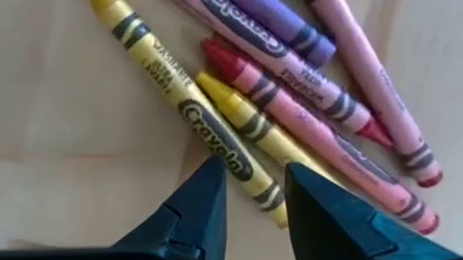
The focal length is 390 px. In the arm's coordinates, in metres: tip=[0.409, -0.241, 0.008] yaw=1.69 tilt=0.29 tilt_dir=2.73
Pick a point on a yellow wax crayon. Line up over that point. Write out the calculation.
Yellow wax crayon: pixel (252, 125)
Where the gripper would land: (260, 169)
Error right in the image: about -0.002 m
Error up in the image: about 0.013 m
Image right, in the arm's axes = (cos(yaw), sin(yaw)) = (cos(1.69), sin(1.69)) = (-0.119, 0.993)
Image up, in the arm's axes = (-sin(yaw), cos(yaw)) = (-0.993, -0.119)
Move = error right * image right + error up * image up = -0.002 * (-0.119, 0.993) + 0.013 * (-0.993, -0.119) = (-0.013, -0.004) m
Target = tip + move = (0.409, -0.241) + (-0.013, -0.004) = (0.396, -0.245) m
Distance to move = sqrt((-0.013)^2 + (-0.004)^2) = 0.014 m
Lined up before the move (within 0.02 m)? 0.014 < 0.02, so yes
